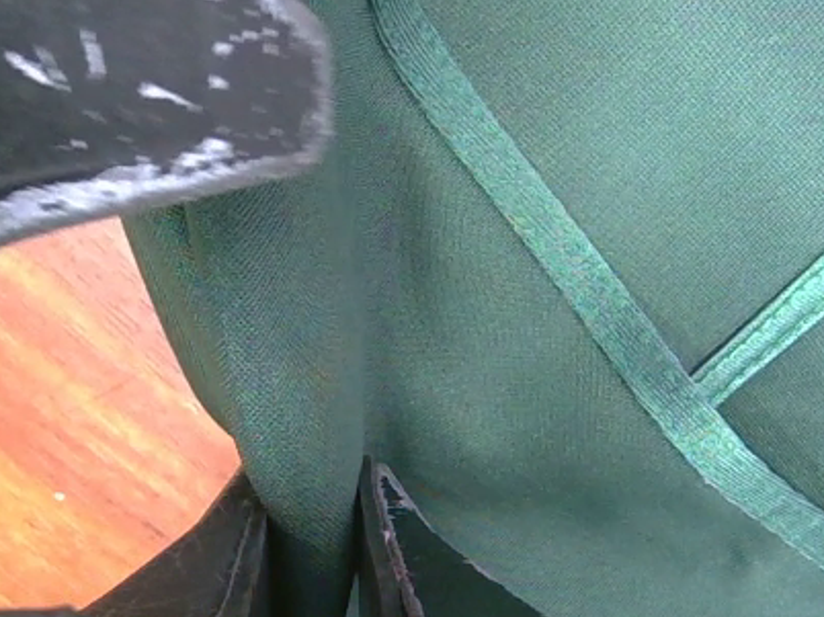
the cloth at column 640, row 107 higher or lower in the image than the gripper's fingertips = Higher.
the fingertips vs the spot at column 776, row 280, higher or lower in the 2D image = Lower.
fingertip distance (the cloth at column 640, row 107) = 82 millimetres.
